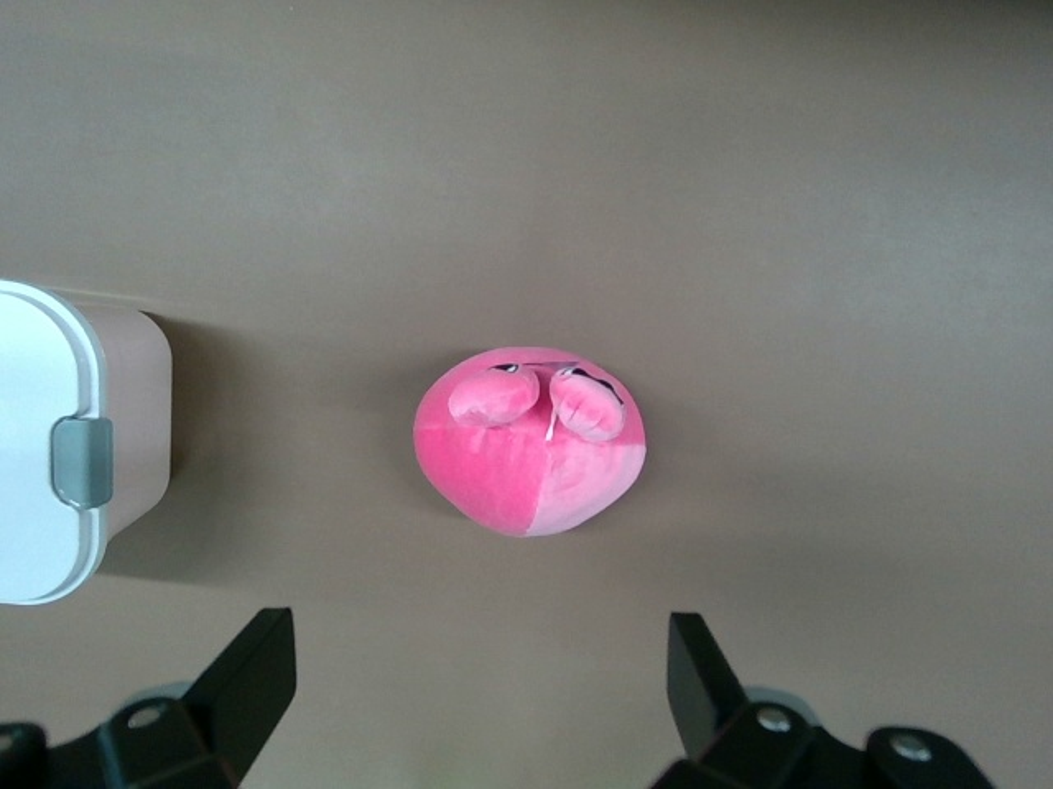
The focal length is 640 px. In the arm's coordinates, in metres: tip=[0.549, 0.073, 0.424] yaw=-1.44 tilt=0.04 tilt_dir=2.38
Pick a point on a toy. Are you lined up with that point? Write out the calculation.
Toy: pixel (530, 452)
Spot straight below the gripper: (523, 427)
Gap right in the picture: about 0.005 m
Gap up in the picture: about -0.019 m
Picture right, in the arm's axes = (cos(yaw), sin(yaw)) = (cos(-1.44), sin(-1.44)) = (0.130, -0.991)
Picture up, in the arm's axes = (-sin(yaw), cos(yaw)) = (0.991, 0.130)
Move = gap right * picture right + gap up * picture up = 0.005 * (0.130, -0.991) + (-0.019) * (0.991, 0.130) = (-0.018, -0.007) m
Target = tip + move = (0.549, 0.073) + (-0.018, -0.007) = (0.531, 0.066) m
Length of the move = sqrt((-0.018)^2 + (-0.007)^2) = 0.019 m
Lined up (within 0.02 m)? 0.019 < 0.02, so yes
